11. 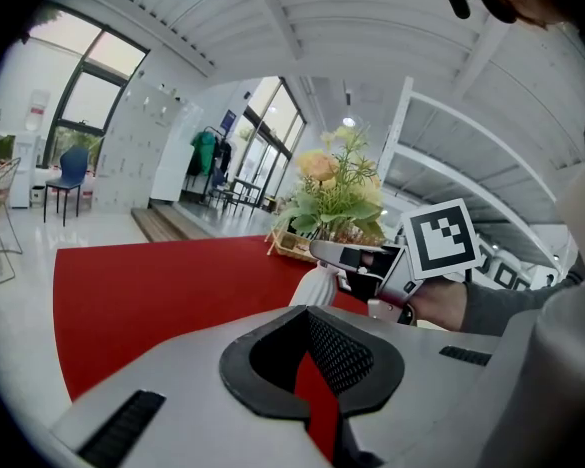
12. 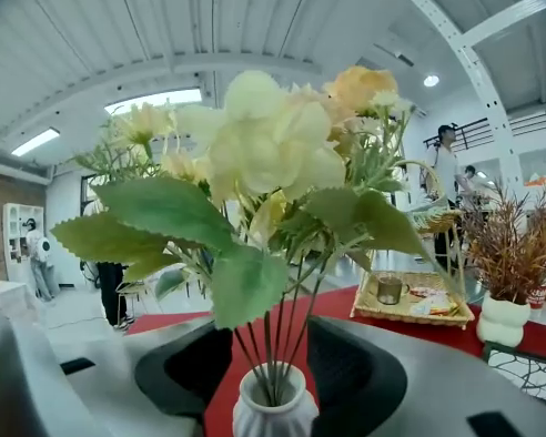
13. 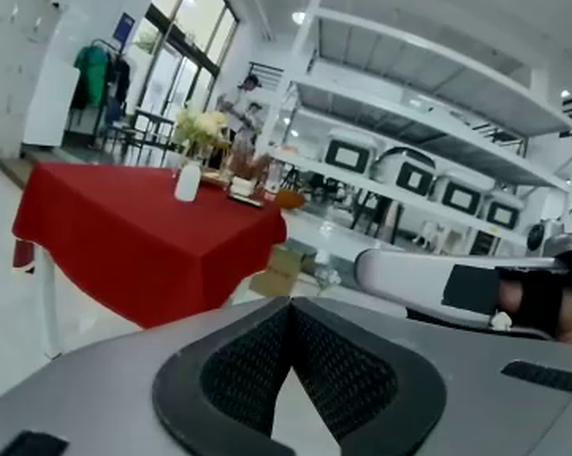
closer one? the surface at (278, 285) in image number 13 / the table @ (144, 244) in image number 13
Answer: The table @ (144, 244) in image number 13
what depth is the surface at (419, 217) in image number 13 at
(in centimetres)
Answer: 471.4 cm
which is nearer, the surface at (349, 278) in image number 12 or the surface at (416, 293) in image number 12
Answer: The surface at (416, 293) in image number 12
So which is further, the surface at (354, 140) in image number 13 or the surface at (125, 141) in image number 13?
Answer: The surface at (125, 141) in image number 13
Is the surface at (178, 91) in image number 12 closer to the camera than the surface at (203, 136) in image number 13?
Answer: No
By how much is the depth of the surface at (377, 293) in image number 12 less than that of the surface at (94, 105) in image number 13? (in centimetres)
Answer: 206.7 cm
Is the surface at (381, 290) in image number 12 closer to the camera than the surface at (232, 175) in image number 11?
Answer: Yes
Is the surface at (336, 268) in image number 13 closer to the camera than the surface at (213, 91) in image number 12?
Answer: Yes
